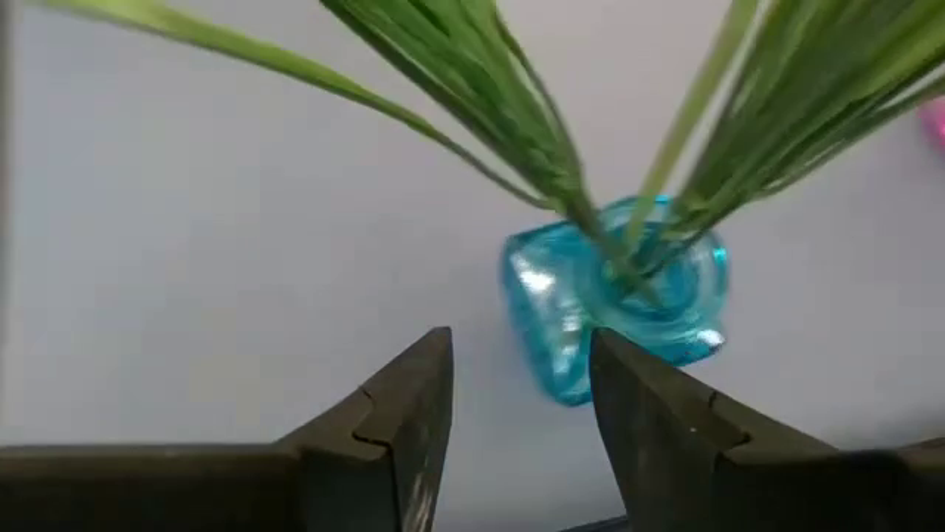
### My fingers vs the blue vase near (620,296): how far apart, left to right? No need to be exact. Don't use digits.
Thirty-six millimetres to the right

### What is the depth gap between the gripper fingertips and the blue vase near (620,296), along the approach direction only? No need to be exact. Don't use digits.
Forty-eight millimetres

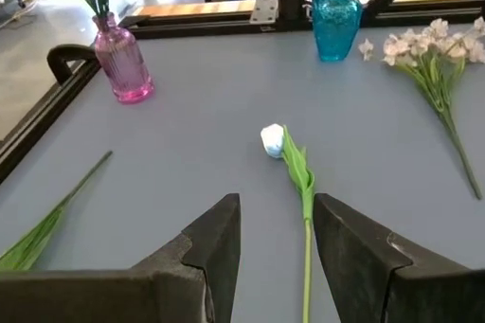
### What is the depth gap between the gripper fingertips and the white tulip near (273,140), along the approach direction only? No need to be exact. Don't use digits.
Two hundred forty-five millimetres

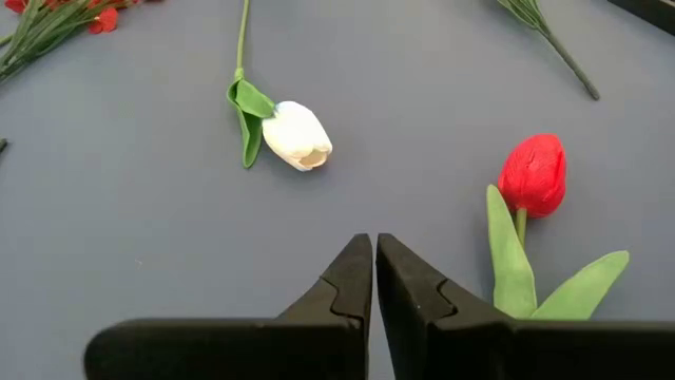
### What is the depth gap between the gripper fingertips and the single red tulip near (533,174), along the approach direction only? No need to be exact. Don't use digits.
Sixty-four millimetres

